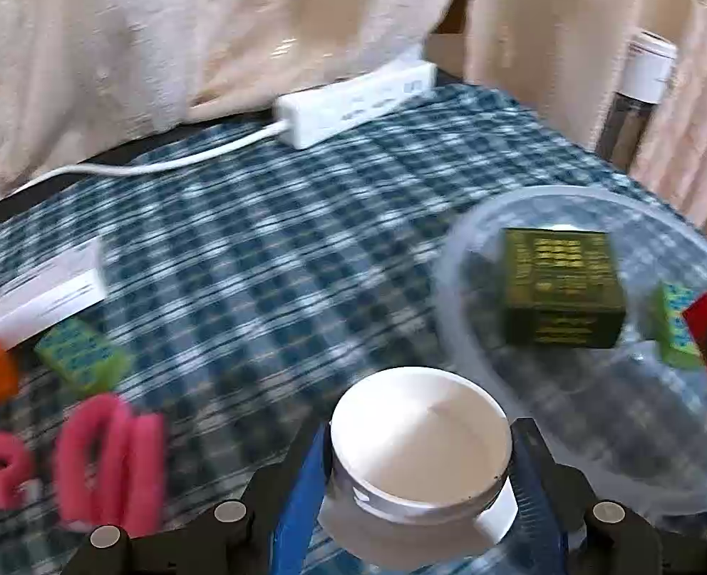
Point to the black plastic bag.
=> can't see any black plastic bag
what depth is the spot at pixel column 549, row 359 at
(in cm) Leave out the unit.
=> 21.3
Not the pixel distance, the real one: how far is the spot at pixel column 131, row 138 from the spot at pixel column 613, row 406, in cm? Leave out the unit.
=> 44.2
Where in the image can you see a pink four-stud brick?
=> can't see any pink four-stud brick
